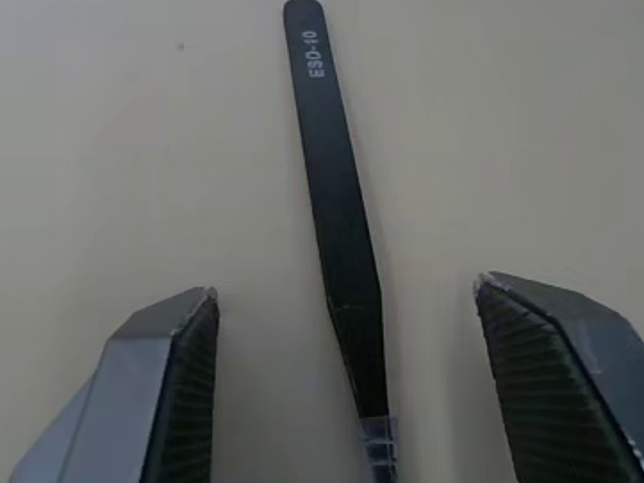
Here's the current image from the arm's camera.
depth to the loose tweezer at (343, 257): 10.8 cm
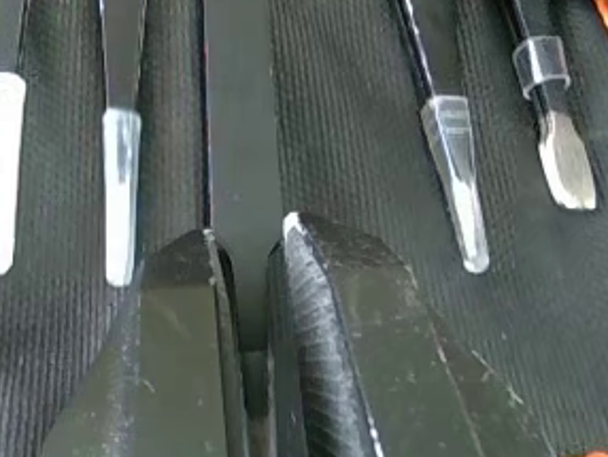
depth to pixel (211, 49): 11.7 cm
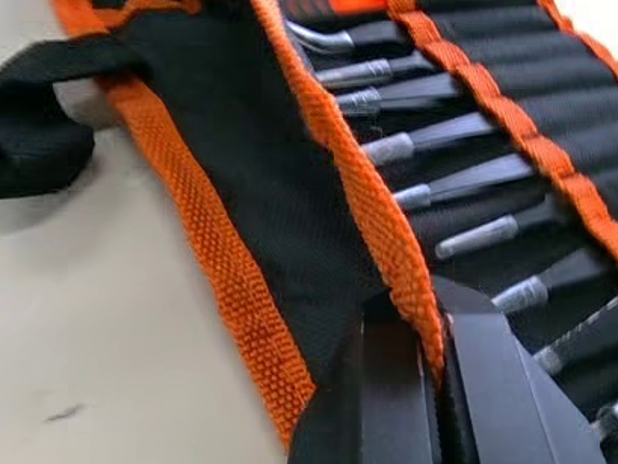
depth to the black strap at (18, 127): 12.6 cm
